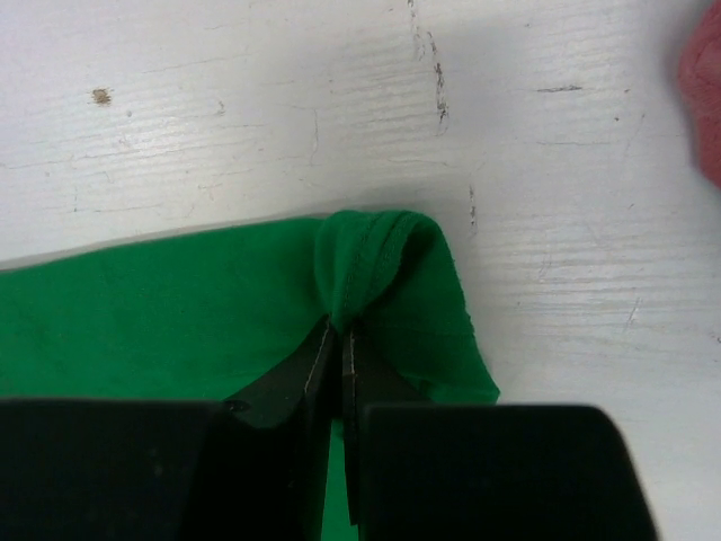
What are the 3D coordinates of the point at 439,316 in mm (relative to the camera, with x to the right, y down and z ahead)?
(25, 12, 137)

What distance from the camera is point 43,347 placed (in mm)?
187

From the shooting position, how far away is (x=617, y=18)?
4.29 inches

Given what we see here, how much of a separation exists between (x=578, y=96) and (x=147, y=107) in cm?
13.1

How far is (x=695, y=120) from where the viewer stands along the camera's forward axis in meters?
0.107

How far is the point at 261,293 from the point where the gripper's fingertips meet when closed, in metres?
0.030

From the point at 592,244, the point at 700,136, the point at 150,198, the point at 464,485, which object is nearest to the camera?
the point at 464,485

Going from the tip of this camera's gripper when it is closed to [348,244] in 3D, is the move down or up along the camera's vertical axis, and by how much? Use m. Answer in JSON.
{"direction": "up", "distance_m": 0.026}

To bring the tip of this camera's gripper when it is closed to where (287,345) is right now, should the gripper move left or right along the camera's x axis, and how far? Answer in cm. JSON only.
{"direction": "left", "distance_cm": 1.9}

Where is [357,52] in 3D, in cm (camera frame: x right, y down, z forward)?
(-0.1, -6.4, 12.4)

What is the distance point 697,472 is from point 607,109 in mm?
124

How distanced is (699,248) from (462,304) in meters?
0.067

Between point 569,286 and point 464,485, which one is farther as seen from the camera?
point 569,286

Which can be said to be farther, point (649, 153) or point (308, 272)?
point (308, 272)

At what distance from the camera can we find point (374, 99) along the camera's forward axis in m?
0.128

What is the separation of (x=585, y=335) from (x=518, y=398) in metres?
0.031

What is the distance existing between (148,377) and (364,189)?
11.7 cm

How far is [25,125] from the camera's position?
0.512 ft

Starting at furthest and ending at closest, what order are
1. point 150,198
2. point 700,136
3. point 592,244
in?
point 150,198 → point 592,244 → point 700,136

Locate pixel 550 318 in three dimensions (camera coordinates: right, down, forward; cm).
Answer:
(6.0, 1.3, 13.9)

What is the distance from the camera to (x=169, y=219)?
157mm

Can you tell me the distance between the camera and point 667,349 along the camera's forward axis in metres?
0.135

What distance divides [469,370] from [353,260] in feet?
0.170

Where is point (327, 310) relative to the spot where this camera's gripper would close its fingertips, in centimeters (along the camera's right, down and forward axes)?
(-0.5, -0.6, -0.6)

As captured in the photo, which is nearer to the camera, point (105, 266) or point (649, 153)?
point (649, 153)

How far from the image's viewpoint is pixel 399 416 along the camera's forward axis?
0.112ft

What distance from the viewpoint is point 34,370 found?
0.636 feet
